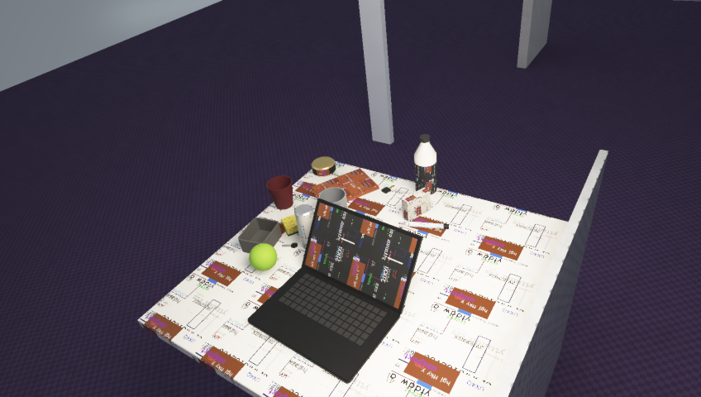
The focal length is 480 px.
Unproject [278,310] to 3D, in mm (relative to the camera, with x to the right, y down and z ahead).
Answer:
(-183, 283, 1209)

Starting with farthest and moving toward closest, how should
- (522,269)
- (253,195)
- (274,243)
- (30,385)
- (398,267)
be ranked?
(253,195), (30,385), (274,243), (522,269), (398,267)

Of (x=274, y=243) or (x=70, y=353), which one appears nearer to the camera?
(x=274, y=243)

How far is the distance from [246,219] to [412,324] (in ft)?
5.148

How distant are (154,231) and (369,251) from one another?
1.728 m

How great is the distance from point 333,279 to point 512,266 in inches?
18.55

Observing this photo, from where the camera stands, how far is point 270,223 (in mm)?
1454

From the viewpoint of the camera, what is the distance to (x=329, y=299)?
1216 millimetres

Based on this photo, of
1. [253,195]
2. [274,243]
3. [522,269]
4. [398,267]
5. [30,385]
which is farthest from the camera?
[253,195]

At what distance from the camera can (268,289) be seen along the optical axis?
128.6 cm

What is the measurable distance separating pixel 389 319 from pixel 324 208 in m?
0.340

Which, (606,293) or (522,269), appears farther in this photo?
(606,293)

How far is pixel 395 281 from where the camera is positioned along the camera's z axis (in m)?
1.162

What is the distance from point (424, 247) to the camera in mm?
1346

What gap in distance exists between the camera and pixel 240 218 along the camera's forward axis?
8.356 ft

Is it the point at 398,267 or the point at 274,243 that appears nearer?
the point at 398,267

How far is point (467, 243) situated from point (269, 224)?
590 mm

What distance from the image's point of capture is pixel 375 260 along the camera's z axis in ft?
3.916

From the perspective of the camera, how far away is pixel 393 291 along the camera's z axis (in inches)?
45.90

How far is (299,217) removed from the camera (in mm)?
1319

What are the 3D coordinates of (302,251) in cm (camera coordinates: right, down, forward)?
(-14.1, 15.5, 139.1)

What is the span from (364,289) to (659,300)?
1.312 m

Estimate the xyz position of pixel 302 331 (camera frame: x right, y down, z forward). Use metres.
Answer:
(-0.116, 0.319, 1.149)
